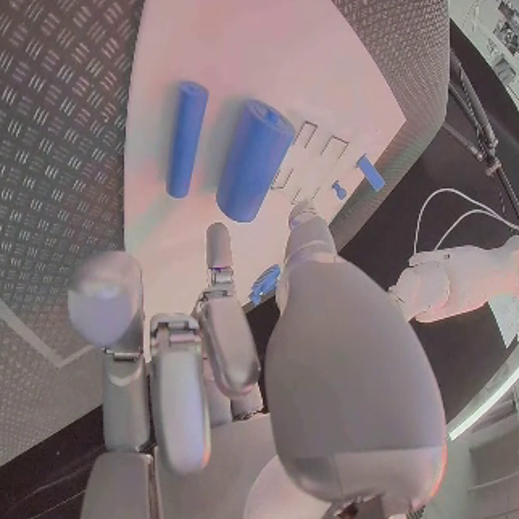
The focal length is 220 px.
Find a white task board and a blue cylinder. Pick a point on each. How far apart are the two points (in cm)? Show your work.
White task board: pixel (305, 49), depth: about 10.3 cm
Blue cylinder: pixel (265, 136), depth: about 10.4 cm
Offset across the image: about 6.1 cm
Depth offset = 10.4 - 10.3 = 0.1 cm
Straight-line distance = sqrt(offset across the image^2 + depth offset^2) = sqrt(6.1^2 + 0.1^2) = 6.1 cm
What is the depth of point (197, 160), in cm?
12.2
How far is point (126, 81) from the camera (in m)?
0.067
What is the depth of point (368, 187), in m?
0.435
